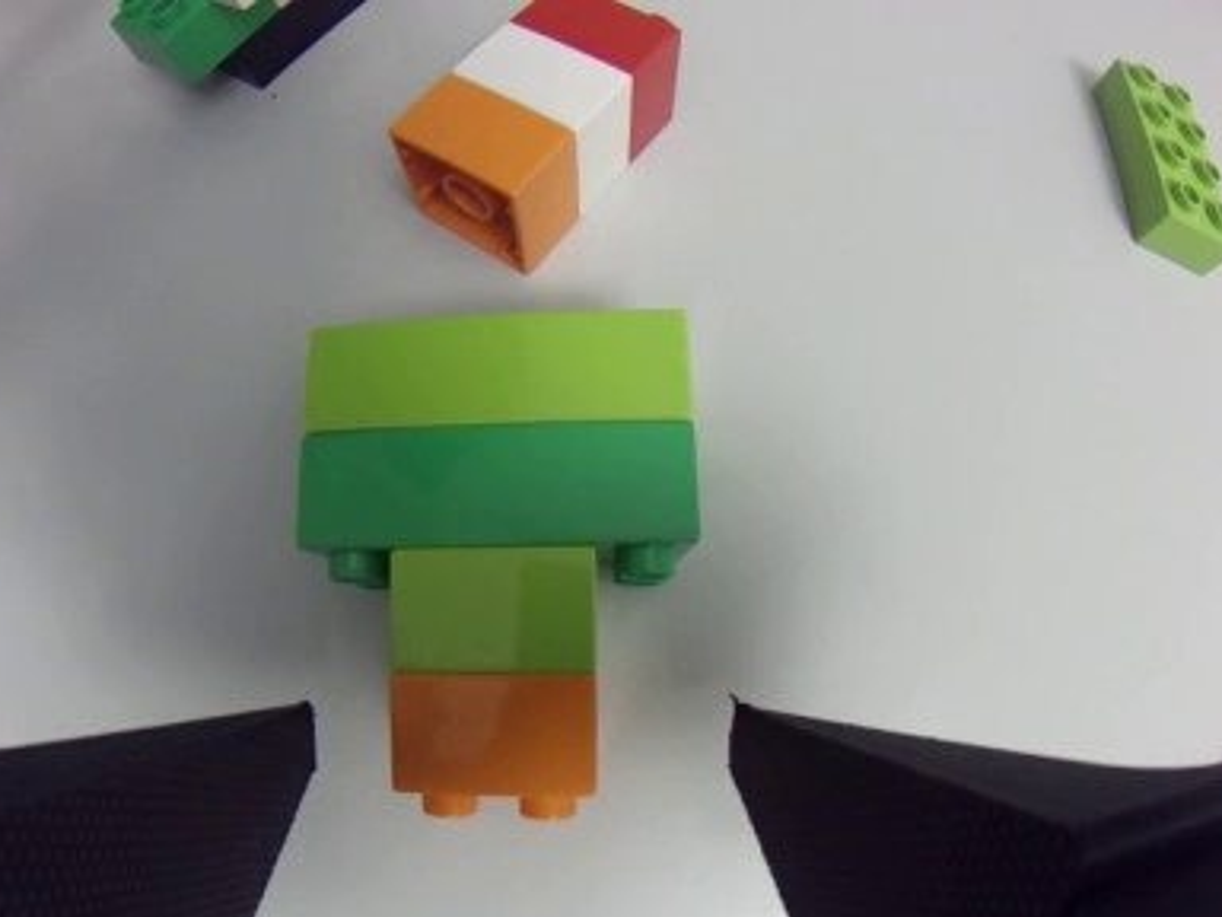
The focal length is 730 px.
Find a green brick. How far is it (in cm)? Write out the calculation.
Location: (577, 364)
Edge pixels: (308, 376), (686, 362)
Size in the image = sqrt((686 - 308)^2 + (376 - 362)^2) = 378 px
Physical size: about 6.2 cm
Depth = focal length * physical size / size in the image = 730 * 6.2 / 378 = 12.0 cm
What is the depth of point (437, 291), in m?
0.149
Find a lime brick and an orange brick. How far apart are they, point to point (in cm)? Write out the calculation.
Lime brick: pixel (491, 606), depth: about 10.8 cm
Orange brick: pixel (491, 730), depth: about 10.5 cm
Gap across the image: about 1.8 cm
Depth gap = 10.8 - 10.5 = 0.3 cm
Distance = sqrt(gap across the image^2 + depth gap^2) = sqrt(1.8^2 + 0.3^2) = 1.8 cm
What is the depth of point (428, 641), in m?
0.107
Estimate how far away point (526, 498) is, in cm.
10.9
